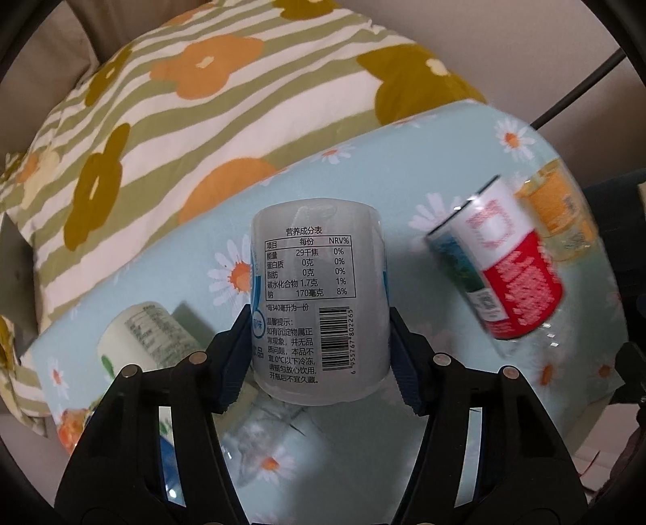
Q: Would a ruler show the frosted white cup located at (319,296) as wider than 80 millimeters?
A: no
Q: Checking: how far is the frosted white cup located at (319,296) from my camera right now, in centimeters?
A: 8.2
